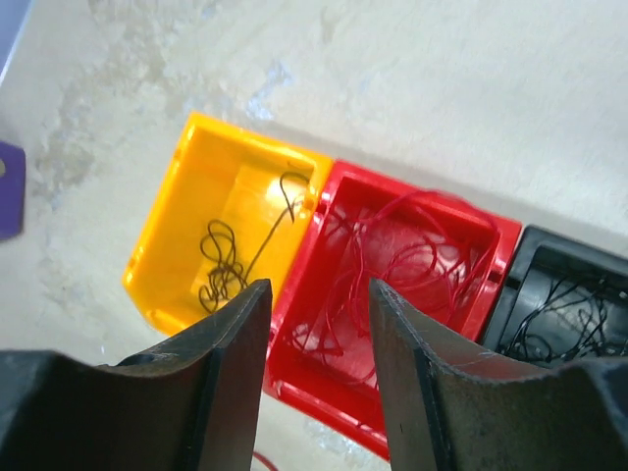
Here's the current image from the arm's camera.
The point at (341, 447) lies at roughly 308mm from the camera.
Seen from the camera, the point at (572, 114) lies at a depth of 288mm.
The depth of the point at (81, 104) exceeds that of the point at (537, 320) by 147mm.
The range from the camera to the point at (201, 29) is 390mm.
From the look of it, the point at (37, 81) is 447mm from the camera.
